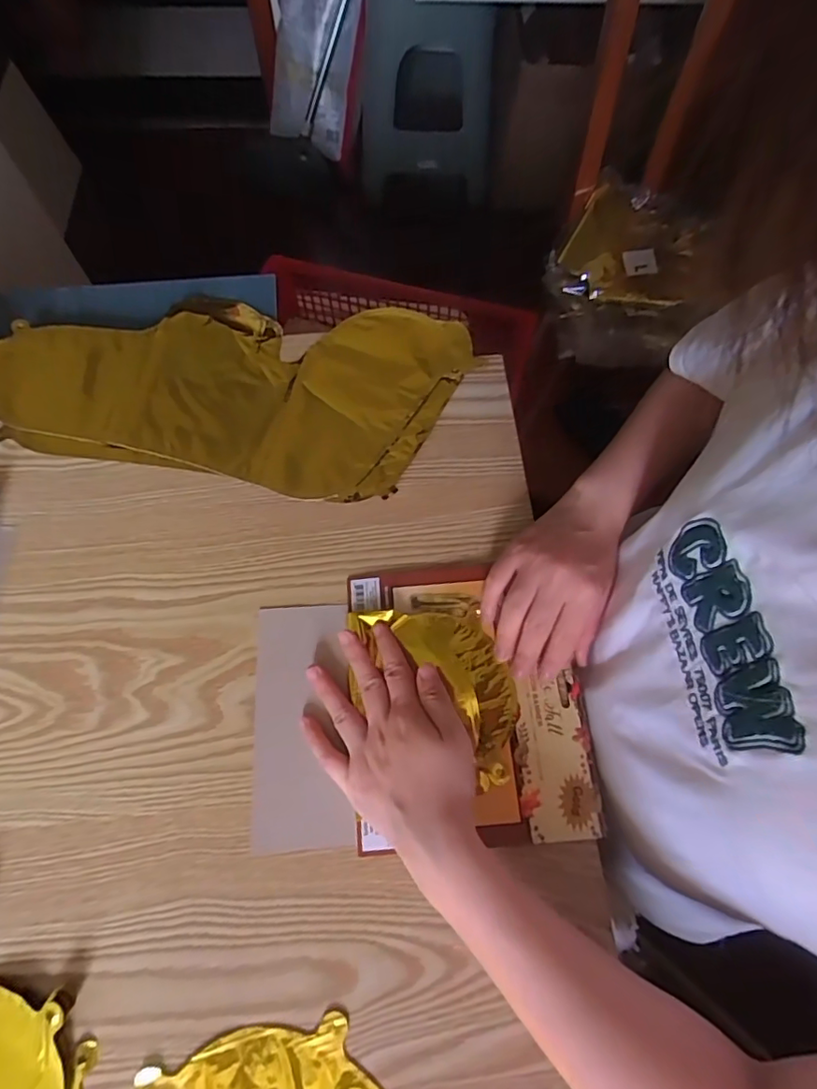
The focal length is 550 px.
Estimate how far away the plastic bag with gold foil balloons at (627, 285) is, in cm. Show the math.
Edge pixels: (611, 176), (611, 369)
Physical size ≈ 29.1 cm
Size in pixels = 369 - 176 = 193 px
Distance from the camera = focal length · physical size / size in pixels = 550 · 29.1 / 193 = 82.9 cm
